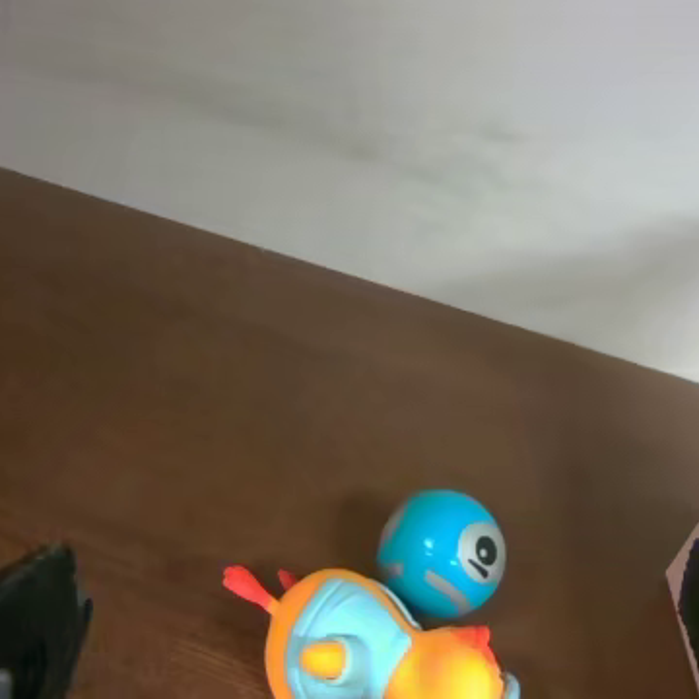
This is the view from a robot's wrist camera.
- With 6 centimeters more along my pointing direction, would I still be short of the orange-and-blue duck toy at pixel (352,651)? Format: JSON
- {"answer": true}
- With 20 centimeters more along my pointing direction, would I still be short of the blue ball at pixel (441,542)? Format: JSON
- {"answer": false}
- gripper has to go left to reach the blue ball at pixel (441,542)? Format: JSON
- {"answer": false}
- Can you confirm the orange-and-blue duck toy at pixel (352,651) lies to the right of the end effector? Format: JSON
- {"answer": false}
